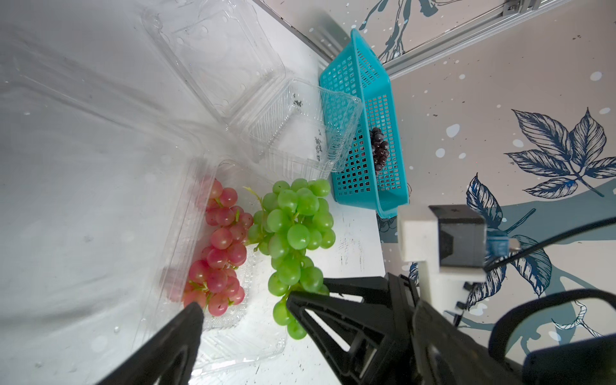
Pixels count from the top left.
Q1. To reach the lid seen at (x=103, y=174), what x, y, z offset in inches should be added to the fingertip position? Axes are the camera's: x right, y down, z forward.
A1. -6.5, -2.4, 3.2

